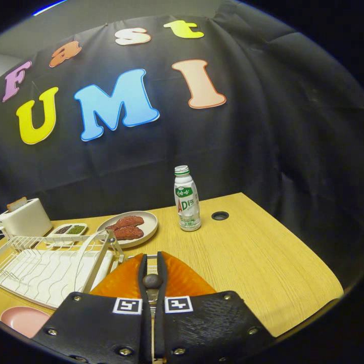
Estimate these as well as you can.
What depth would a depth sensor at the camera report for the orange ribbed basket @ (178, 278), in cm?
9.3 cm

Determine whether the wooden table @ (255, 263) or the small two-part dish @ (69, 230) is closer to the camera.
The wooden table

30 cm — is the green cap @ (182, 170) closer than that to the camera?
No

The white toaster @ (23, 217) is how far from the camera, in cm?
37.5 cm

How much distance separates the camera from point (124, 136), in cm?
61.3 cm

